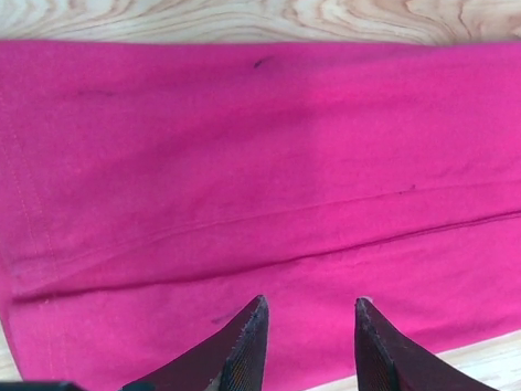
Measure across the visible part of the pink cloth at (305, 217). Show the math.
Physical size: about 22.3 cm
Opposite edges: (305, 44), (305, 388)
Size in the image = 388 - 44 = 344 px
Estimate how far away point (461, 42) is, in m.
0.277
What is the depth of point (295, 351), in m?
0.293
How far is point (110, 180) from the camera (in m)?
0.224
